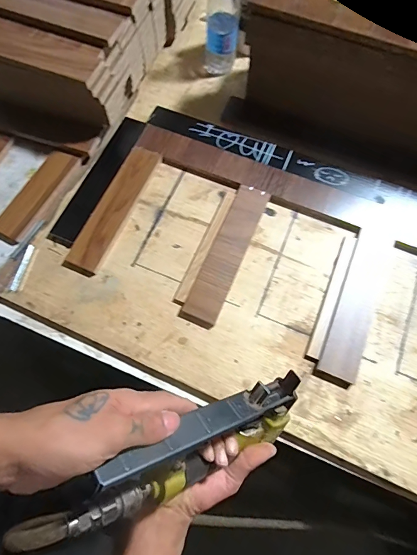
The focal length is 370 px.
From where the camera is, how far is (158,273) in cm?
65.9

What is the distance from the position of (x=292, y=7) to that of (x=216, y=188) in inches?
12.66

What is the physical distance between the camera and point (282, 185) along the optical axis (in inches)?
27.80

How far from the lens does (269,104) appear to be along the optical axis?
2.483 ft

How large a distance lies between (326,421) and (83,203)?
1.855 ft

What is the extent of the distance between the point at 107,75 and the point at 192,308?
0.45 metres

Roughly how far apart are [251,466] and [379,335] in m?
0.34

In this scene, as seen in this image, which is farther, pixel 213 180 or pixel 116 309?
pixel 213 180

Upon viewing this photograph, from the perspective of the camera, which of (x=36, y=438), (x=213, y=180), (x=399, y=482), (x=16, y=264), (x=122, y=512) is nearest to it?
(x=36, y=438)

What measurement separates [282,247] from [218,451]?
40.2 centimetres

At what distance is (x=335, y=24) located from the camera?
563 mm

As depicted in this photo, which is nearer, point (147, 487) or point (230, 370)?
point (147, 487)

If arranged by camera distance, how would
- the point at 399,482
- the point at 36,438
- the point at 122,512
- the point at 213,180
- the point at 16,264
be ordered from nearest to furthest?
the point at 36,438, the point at 122,512, the point at 399,482, the point at 16,264, the point at 213,180

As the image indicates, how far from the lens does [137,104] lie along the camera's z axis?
2.595 feet

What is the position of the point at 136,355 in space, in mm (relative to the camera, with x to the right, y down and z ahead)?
(-120, 129, 615)

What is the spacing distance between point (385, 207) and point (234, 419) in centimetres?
52.9

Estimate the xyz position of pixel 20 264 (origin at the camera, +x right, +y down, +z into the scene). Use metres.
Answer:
(-0.339, -0.024, 0.657)

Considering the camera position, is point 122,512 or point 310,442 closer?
point 122,512

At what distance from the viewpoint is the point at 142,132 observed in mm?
753

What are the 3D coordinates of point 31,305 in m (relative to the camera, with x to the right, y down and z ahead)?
(-0.307, 0.049, 0.638)

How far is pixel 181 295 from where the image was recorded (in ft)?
2.10

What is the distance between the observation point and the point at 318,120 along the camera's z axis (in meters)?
0.75

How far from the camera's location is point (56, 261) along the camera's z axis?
664 millimetres
